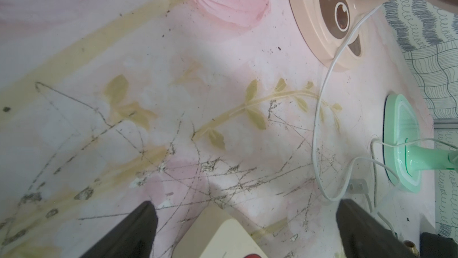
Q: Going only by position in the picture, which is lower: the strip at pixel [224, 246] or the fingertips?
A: the strip at pixel [224, 246]
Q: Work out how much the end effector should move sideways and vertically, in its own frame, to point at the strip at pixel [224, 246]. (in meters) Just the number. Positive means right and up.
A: (-0.016, -0.052)
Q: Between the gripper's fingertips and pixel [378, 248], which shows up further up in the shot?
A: the gripper's fingertips
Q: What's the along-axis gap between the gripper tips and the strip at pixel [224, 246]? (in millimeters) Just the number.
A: 12
